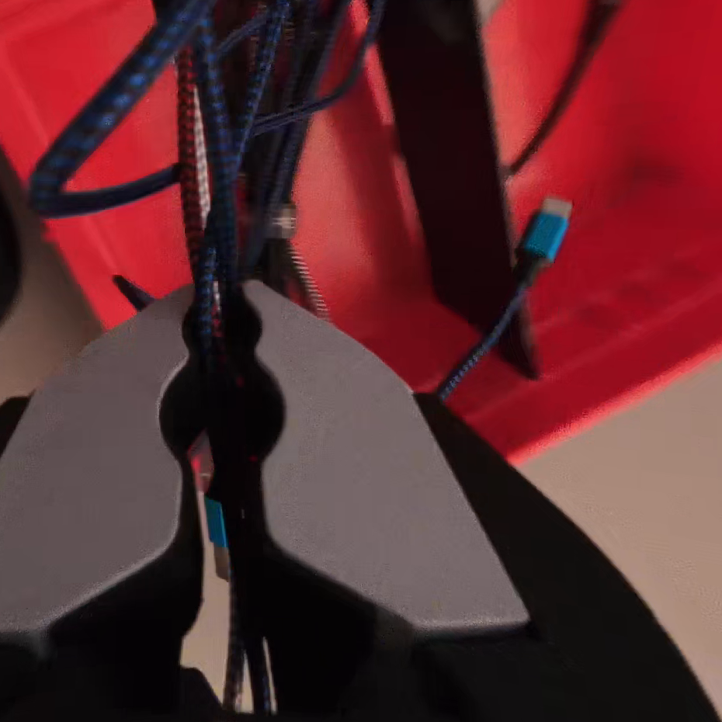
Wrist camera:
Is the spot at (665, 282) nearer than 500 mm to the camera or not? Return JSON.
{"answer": true}

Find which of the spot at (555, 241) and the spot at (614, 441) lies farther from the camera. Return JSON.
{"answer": "spot at (614, 441)"}

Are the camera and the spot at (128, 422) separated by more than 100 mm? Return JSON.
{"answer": false}

